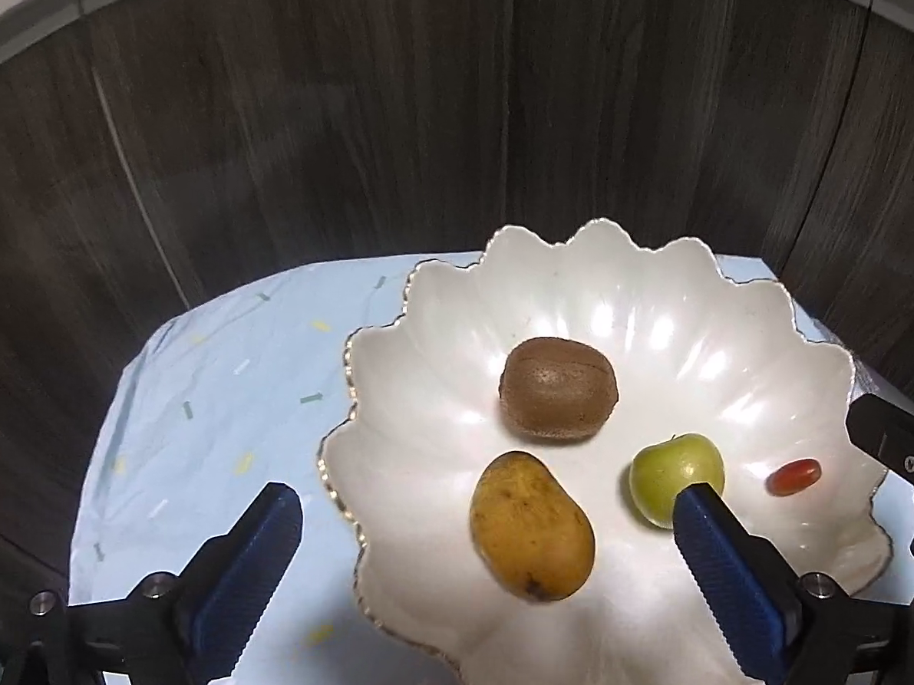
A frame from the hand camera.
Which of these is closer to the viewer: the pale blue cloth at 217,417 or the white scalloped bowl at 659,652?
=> The white scalloped bowl
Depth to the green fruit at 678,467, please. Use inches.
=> 7.7 inches
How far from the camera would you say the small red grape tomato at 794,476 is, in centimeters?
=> 21.3 centimeters
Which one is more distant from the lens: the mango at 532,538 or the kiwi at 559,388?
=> The kiwi
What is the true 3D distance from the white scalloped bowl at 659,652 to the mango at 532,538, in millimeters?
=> 84 millimeters
